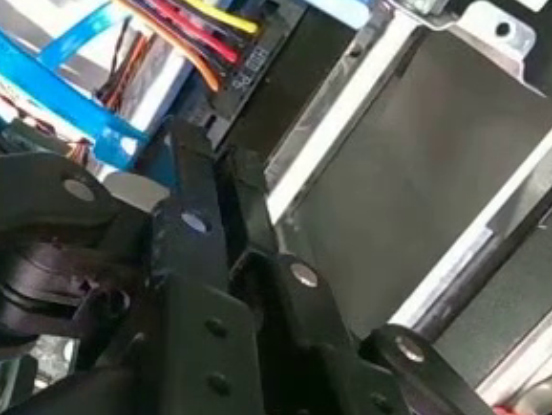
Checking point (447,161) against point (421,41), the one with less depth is point (447,161).
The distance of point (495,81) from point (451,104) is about 2.6 centimeters.
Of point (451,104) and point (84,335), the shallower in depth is point (84,335).
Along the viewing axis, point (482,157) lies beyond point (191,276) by 12.0 centimeters.
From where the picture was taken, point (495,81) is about 23.8 centimeters away.
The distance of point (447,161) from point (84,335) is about 15.8 centimeters.
